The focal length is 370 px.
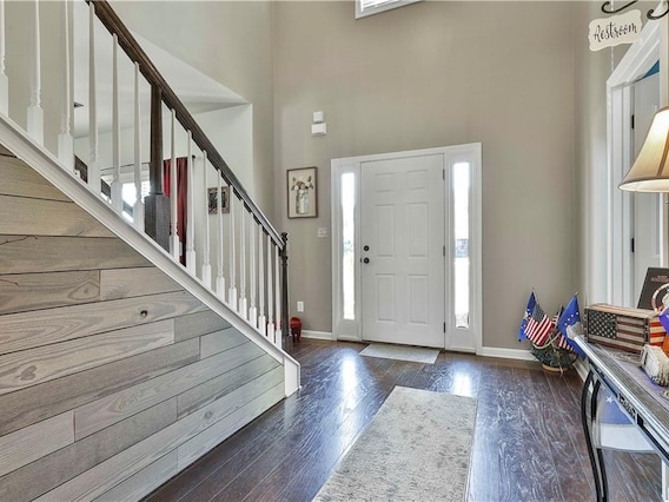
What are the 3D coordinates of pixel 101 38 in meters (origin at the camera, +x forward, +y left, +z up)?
(2.75, 1.73, 1.58)

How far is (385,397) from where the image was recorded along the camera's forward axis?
2601mm

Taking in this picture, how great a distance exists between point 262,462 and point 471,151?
3.14 m

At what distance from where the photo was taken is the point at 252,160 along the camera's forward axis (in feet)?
13.4

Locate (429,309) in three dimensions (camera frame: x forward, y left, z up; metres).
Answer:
(3.76, -0.96, -0.59)

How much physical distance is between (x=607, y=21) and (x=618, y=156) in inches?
41.0

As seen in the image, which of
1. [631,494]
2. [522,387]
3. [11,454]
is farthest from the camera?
[522,387]

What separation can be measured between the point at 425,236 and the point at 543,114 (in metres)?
1.50

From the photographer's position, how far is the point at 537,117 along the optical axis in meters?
3.37

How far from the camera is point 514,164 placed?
3454 mm

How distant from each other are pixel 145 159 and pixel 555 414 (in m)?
4.62

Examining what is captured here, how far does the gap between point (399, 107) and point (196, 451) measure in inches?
137

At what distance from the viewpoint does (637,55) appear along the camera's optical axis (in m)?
1.98

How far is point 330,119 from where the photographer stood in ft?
13.6

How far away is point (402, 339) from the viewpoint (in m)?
3.88

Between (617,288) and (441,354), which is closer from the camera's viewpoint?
(617,288)

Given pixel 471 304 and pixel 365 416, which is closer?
pixel 365 416

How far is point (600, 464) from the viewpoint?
128 cm

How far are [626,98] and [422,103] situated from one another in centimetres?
179

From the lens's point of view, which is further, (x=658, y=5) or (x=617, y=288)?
(x=617, y=288)

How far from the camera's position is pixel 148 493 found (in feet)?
5.24

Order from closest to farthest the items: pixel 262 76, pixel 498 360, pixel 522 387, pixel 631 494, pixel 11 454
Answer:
pixel 11 454 < pixel 631 494 < pixel 522 387 < pixel 498 360 < pixel 262 76

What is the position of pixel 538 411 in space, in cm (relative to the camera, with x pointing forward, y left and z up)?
(236, -130, -102)
